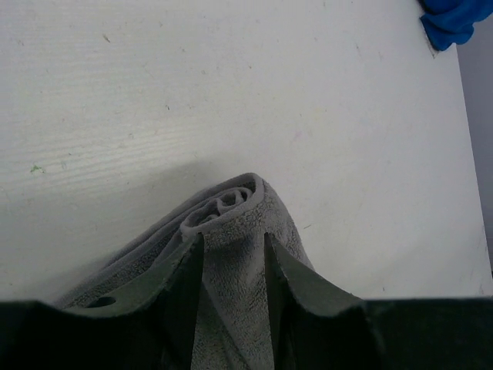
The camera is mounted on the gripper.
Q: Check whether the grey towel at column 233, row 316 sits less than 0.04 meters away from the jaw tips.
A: No.
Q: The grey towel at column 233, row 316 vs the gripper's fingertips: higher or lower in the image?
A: Lower.
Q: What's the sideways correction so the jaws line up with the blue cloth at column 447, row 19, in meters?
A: 0.272 meters right.
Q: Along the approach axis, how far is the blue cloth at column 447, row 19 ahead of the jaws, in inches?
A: Around 13.7 inches.
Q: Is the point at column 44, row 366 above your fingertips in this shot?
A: No.
